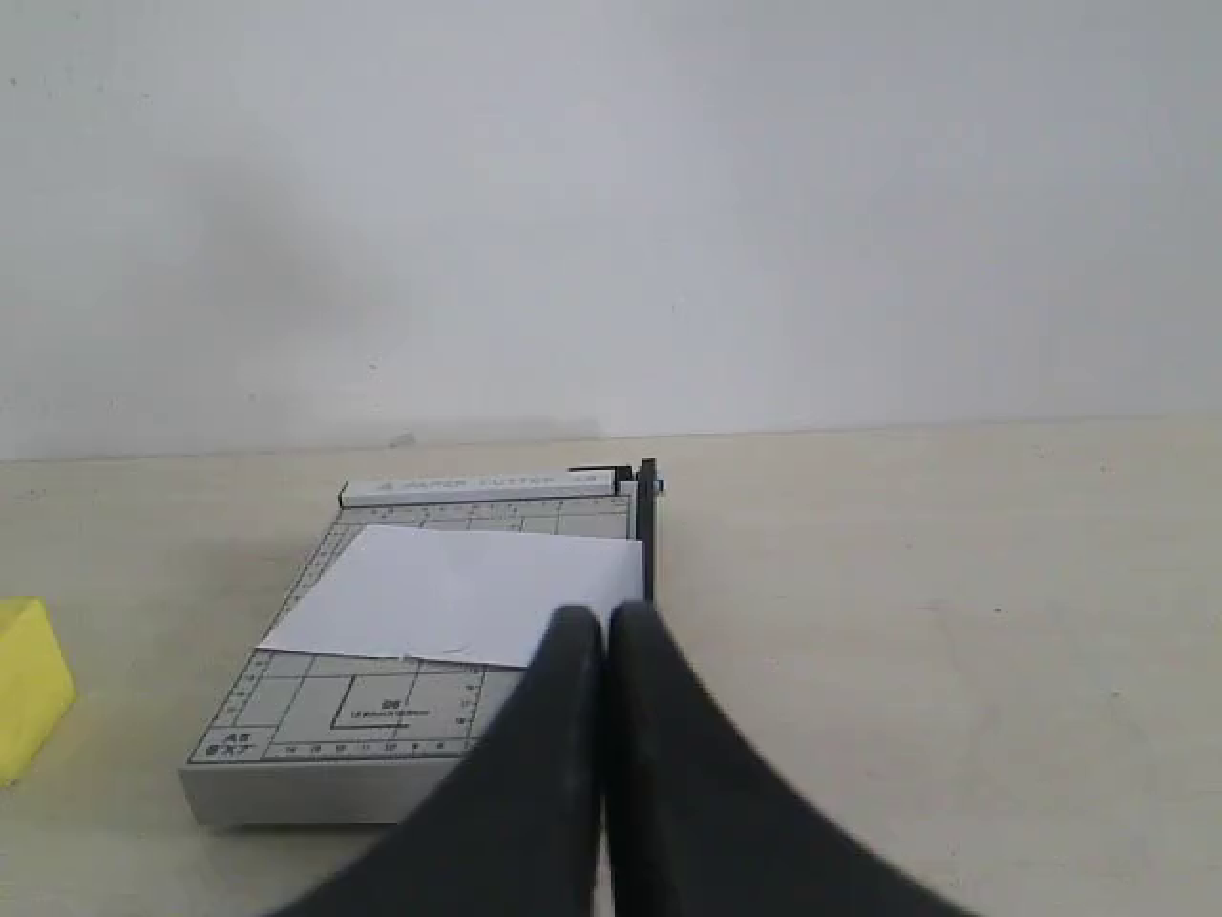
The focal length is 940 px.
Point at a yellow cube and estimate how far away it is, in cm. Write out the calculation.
Pixel: (35, 679)
Edge pixels: (38, 598), (38, 749)
Size in pixels = 749 − 598 = 151 px
Physical size ≈ 7.1 cm
Depth = focal length × physical size / size in pixels = 940 × 7.1 / 151 = 44.2 cm
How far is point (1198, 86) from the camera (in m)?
0.581
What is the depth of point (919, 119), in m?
0.602
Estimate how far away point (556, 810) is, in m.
0.073
